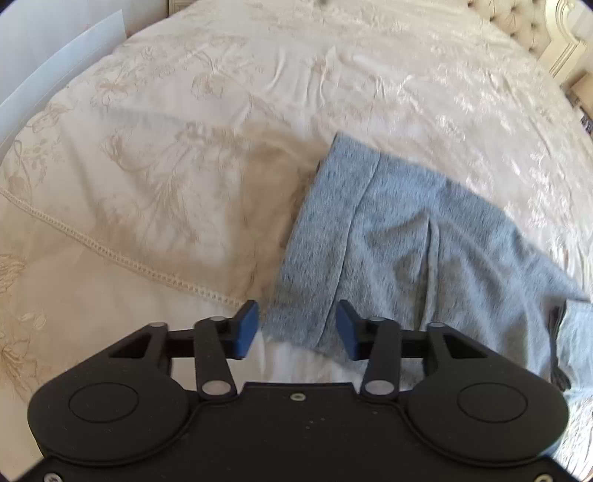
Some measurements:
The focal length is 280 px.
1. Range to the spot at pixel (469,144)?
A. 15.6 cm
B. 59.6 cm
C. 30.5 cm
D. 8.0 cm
C. 30.5 cm
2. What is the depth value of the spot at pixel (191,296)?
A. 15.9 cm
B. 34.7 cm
A. 15.9 cm
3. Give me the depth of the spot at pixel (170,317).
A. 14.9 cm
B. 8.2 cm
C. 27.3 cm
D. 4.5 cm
A. 14.9 cm
